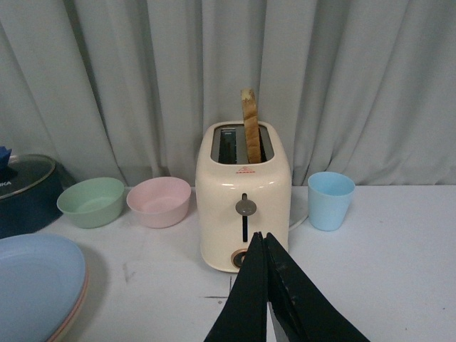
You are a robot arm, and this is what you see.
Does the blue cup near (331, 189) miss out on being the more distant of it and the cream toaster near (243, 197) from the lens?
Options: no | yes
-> no
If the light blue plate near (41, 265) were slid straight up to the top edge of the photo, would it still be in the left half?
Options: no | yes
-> yes
